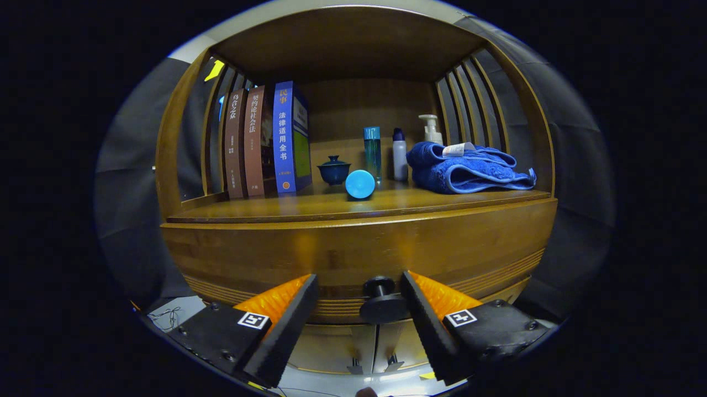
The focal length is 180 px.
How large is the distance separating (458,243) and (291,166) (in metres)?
0.296

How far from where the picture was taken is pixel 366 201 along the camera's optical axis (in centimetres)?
18.3

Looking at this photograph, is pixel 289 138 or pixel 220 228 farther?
pixel 289 138

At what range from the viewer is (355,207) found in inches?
6.38

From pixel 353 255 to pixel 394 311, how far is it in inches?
2.45

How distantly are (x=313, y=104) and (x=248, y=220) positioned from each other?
0.444 m

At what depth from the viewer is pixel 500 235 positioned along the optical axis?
0.143 metres

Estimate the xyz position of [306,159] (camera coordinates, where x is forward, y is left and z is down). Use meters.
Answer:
(0.407, 0.123, -0.126)

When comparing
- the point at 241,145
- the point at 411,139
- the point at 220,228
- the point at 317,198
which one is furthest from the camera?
the point at 411,139

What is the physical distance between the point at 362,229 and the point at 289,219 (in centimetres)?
6.0

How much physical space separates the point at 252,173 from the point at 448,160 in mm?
322

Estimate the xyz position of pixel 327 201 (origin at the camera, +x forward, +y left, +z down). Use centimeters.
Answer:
(19.7, 3.3, -0.5)

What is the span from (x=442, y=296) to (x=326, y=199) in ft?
0.545

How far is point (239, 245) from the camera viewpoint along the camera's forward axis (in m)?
0.131

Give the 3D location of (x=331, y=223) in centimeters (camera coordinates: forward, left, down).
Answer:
(13.7, 2.0, 1.5)

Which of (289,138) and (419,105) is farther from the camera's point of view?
(419,105)

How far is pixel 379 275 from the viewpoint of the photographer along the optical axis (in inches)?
5.62

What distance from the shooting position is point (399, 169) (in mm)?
391

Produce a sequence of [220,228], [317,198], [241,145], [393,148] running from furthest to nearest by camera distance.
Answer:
[393,148] > [241,145] > [317,198] > [220,228]

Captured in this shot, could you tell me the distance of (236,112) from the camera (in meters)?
0.241

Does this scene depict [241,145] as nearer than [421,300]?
No

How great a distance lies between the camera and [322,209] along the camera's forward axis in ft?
0.513

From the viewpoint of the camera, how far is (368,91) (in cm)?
42.2
